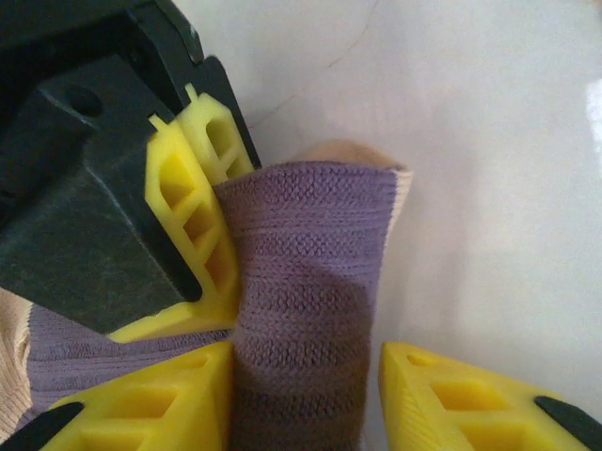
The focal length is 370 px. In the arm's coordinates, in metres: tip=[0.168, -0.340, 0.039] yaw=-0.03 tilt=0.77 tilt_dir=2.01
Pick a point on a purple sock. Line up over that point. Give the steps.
Purple sock: at (306, 282)
Where the gripper would land: (307, 362)
Error right in the picture ≈ 0.006 m
Error up in the picture ≈ 0.018 m
Picture right, in the arm's axes = (cos(yaw), sin(yaw)) = (cos(-0.03), sin(-0.03)) = (1.000, -0.030)
Picture up, in the arm's axes = (-sin(yaw), cos(yaw)) = (0.030, 1.000)
Move = error right * picture right + error up * picture up = 0.006 * (1.000, -0.030) + 0.018 * (0.030, 1.000) = (0.007, 0.018) m
New position = tip + move = (0.168, -0.340) + (0.007, 0.018) = (0.175, -0.322) m
Length of the move = sqrt(0.007^2 + 0.018^2) = 0.019 m
Lined up already (within 0.02 m)? 0.019 < 0.02, so yes
